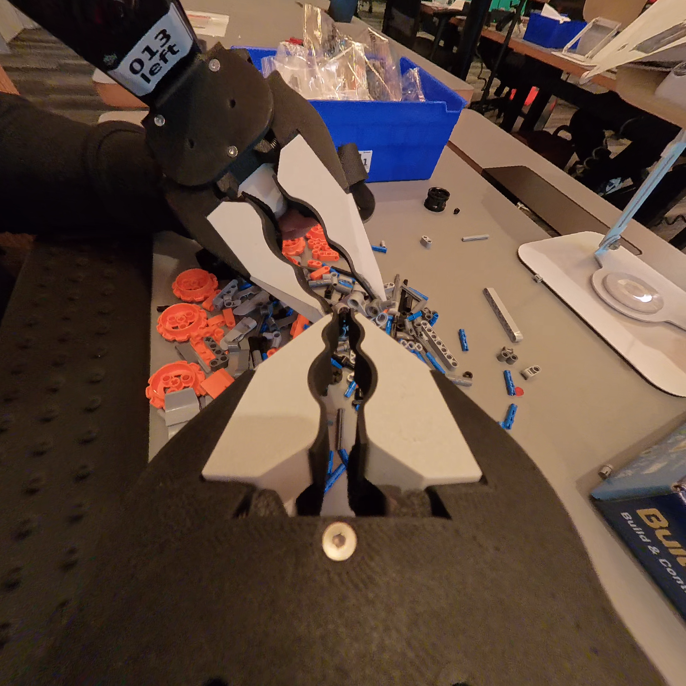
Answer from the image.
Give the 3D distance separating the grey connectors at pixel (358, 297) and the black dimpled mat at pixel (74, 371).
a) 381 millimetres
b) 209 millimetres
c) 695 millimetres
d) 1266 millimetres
b
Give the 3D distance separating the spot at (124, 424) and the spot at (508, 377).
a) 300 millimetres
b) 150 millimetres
a
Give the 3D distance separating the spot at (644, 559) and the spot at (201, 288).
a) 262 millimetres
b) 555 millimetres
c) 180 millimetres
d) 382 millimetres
d
